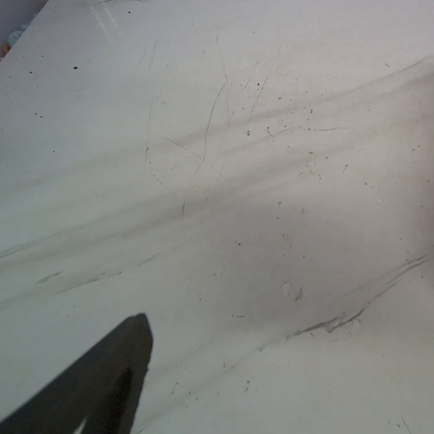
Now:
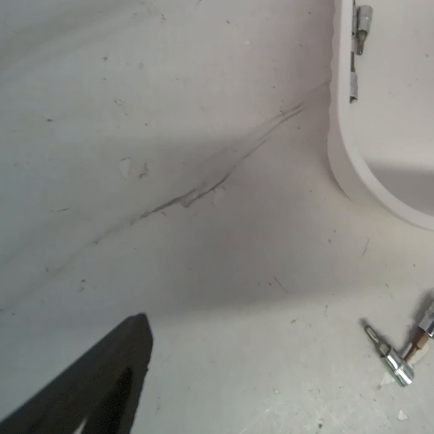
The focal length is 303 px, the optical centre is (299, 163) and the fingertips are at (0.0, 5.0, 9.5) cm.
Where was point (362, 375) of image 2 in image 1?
out of view
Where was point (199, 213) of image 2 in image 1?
[339, 340]
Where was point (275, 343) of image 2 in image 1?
out of view
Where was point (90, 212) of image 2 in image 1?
[259, 322]
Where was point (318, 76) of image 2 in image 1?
out of view
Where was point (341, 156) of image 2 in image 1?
out of view
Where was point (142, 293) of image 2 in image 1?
[292, 404]
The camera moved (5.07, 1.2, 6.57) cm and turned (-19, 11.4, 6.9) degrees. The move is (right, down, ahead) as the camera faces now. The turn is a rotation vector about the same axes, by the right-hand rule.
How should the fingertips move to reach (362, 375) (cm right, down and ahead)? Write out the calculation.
In image 1: out of view, so can't triangulate
Depth ≈ 17.3 cm
Right of the camera ≈ 3.6 cm
Down from the camera ≈ 11.4 cm
Offset = (right, down, depth) - fingertips = (3.6, 11.4, 17.3) - (0.0, 5.0, 9.5) = (3.6, 6.4, 7.8) cm
If I closed now, would that point be between the fingertips? no
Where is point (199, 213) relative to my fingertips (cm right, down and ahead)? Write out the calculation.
In image 1: (339, 340)
Lens distortion: small
Without the rotation = (339, 340) rotated by (19, -11.4, -6.9) degrees = (290, 221)
Shift in x = 290 - 199 = 91 px
Pixels from centre = 290 - 299 = -9 px
Depth = (focal length · move right - pixels from centre · move ahead) / shift = (303 · 5.07 - (-9) · 6.57) / 91 = (1536.21 - (-59.13)) / 91 = 1595.34 / 91 = 17.5 cm
Right of the camera ≈ -5.8 cm
Down from the camera ≈ 2.7 cm
Offset = (right, down, depth) - fingertips = (-5.8, 2.7, 17.5) - (0.0, 5.0, 9.5) = (-5.8, -2.3, 8.0) cm
If I closed now, would that point be between the fingertips? no
